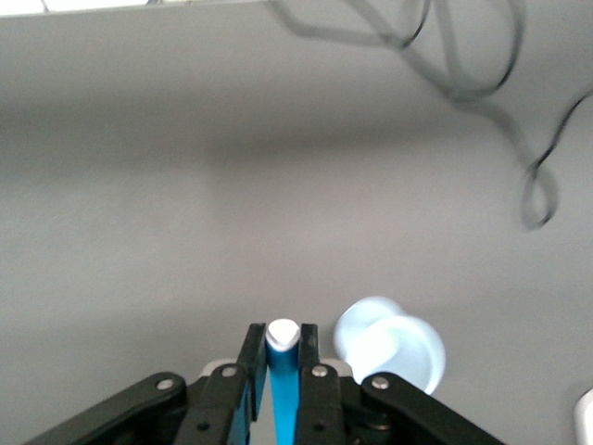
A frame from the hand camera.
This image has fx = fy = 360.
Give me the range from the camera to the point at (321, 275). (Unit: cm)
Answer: approx. 42.7 cm
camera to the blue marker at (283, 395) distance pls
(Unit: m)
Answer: approx. 0.147 m
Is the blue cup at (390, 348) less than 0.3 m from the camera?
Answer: no
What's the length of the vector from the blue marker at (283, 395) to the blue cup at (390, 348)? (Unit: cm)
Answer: approx. 27.1 cm
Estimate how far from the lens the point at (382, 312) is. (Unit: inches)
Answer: approx. 16.6 in
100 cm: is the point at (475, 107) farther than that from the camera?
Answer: no
